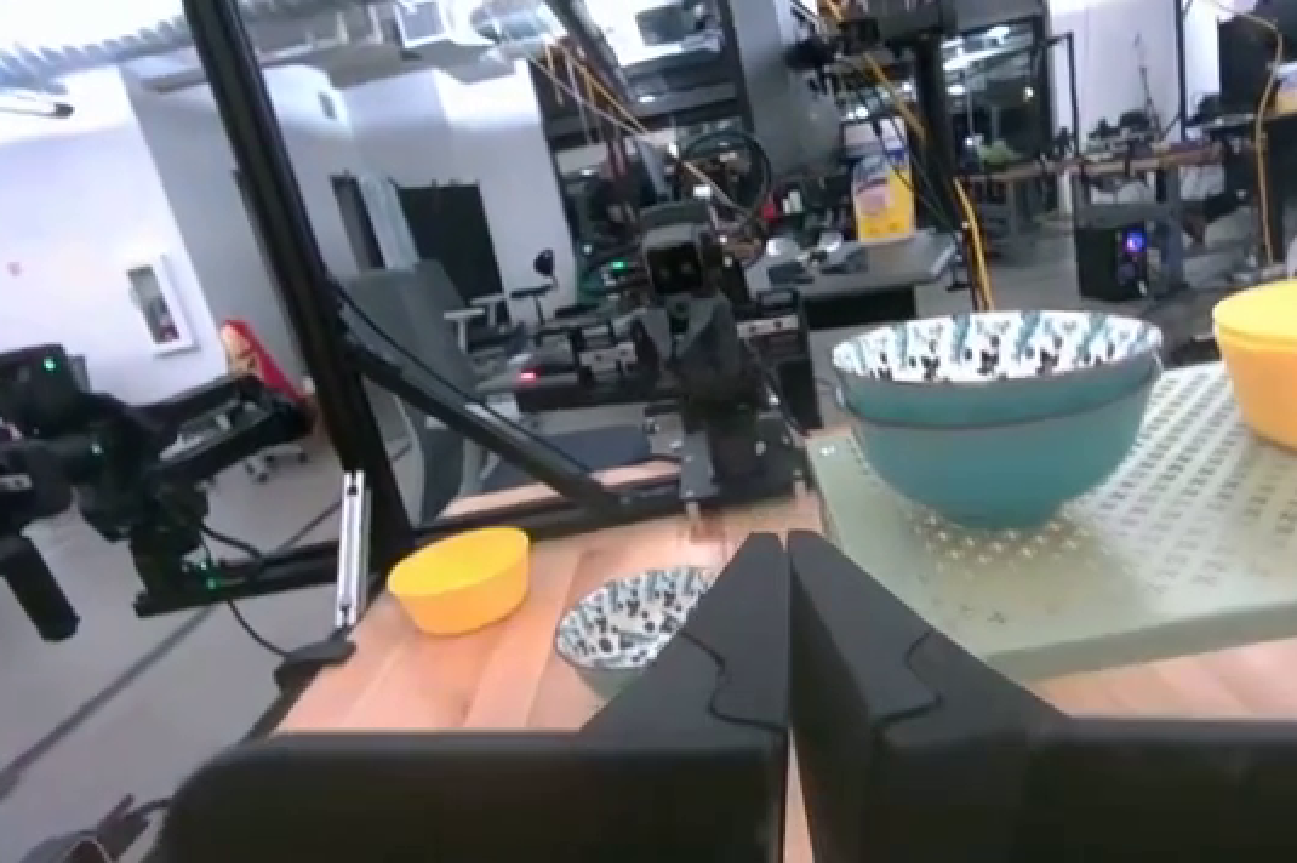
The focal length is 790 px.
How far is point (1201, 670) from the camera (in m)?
0.43
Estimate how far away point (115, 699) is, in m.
2.43
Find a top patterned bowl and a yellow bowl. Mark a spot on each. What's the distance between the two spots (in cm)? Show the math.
Top patterned bowl: at (900, 386), depth ≈ 26.5 cm
Yellow bowl: at (449, 597), depth ≈ 61.6 cm
Offset across the image ≈ 30.5 cm
Depth offset = 61.6 - 26.5 = 35.1 cm
Distance = √(offset across the image² + depth offset²) = √(30.5² + 35.1²) = 46.5 cm
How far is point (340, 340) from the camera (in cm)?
73.4
